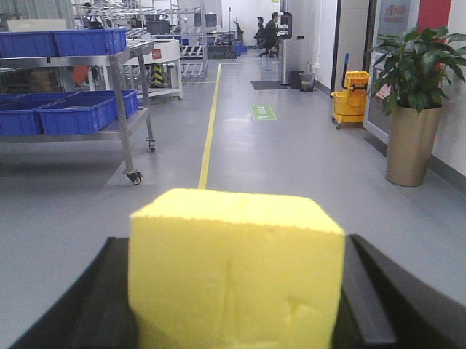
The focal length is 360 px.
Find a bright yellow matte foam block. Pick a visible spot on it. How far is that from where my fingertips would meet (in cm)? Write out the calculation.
Where the fingertips would meet: pixel (232, 252), depth ≈ 12.0 cm
Bright yellow matte foam block: pixel (234, 270), depth ≈ 8.8 cm
Ahead = object depth - fingertip depth = 8.8 - 12.0 = -3.2 cm
Right of the fingertips ≈ 0.0 cm
Down from the fingertips ≈ -0.4 cm
Total distance = √(ahead² + right² + down²) = √((-3.2)² + 0.0² + (-0.4)²) = 3.2 cm
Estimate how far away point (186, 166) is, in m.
2.780
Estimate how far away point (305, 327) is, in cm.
8.8
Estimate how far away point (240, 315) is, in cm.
9.0
